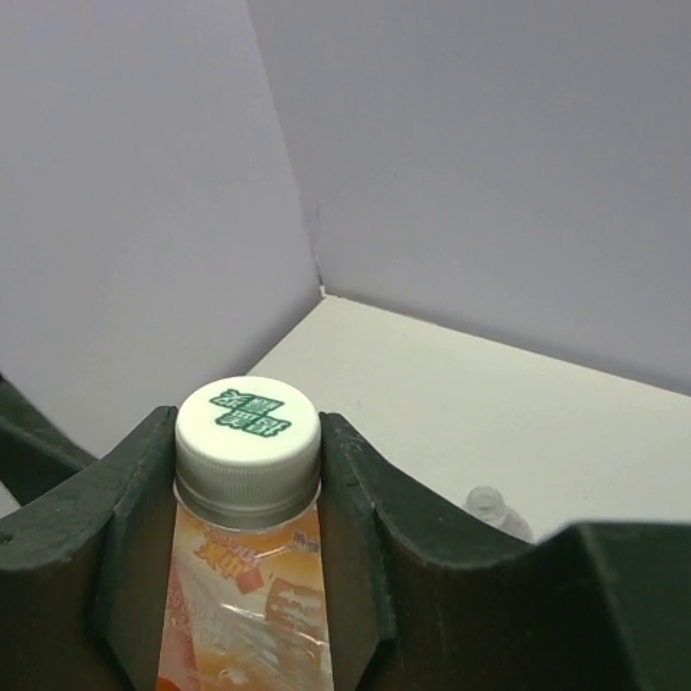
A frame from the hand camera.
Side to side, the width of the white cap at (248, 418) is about 2.7 centimeters.
